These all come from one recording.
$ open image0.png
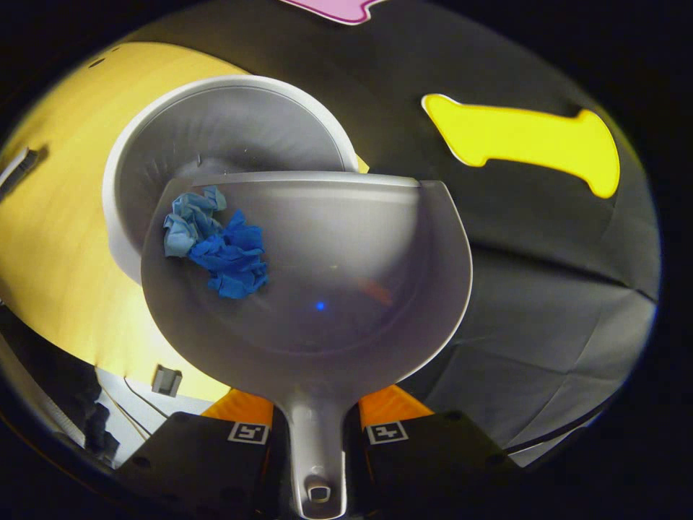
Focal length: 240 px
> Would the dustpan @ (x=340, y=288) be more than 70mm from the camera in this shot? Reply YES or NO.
YES
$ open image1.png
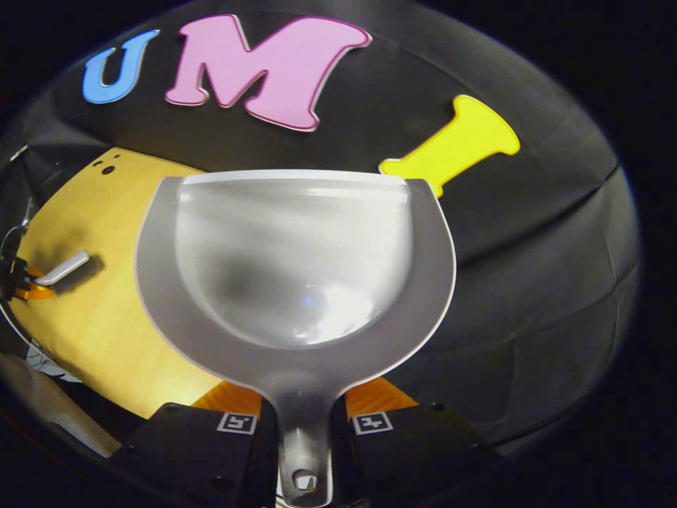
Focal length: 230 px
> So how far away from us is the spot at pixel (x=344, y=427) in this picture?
About 62mm
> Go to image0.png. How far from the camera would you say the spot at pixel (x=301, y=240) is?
About 157mm
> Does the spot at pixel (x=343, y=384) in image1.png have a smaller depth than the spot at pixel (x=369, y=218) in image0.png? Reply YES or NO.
YES
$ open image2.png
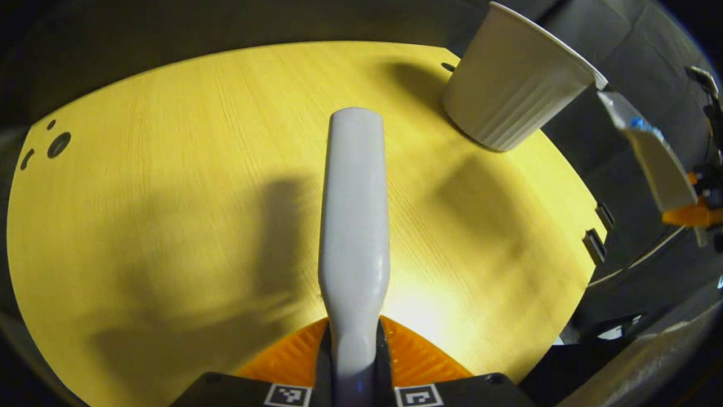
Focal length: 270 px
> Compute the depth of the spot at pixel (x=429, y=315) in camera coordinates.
About 231mm
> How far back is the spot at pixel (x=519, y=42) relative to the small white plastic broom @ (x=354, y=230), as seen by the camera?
About 99mm
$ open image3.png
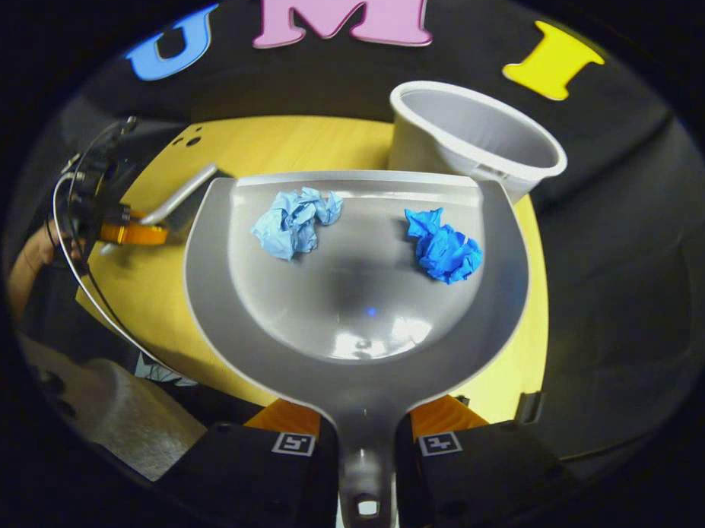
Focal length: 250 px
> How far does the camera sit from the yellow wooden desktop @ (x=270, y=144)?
About 445mm
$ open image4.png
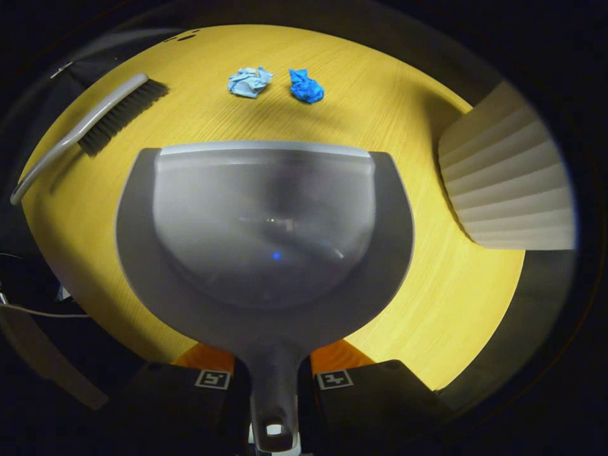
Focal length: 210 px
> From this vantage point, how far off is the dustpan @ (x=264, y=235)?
About 145mm
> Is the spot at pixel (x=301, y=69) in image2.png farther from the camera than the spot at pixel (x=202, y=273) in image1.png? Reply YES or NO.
YES
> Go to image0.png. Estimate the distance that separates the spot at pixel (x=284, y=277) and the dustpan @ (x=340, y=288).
About 40mm
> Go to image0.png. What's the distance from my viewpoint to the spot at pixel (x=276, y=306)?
About 148mm
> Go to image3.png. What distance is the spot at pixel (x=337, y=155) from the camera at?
About 430mm
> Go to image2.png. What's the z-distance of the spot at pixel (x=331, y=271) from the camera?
About 115mm
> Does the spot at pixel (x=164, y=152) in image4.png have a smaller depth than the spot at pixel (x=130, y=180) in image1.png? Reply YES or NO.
YES
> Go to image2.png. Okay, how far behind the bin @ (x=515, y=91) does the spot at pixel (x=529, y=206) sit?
About 83mm
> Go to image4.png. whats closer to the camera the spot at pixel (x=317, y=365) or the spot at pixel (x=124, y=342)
The spot at pixel (x=317, y=365)
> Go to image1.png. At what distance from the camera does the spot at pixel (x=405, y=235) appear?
About 171mm
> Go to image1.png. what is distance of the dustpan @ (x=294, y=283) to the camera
About 151mm
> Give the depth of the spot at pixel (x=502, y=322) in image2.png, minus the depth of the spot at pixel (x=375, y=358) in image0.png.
123mm
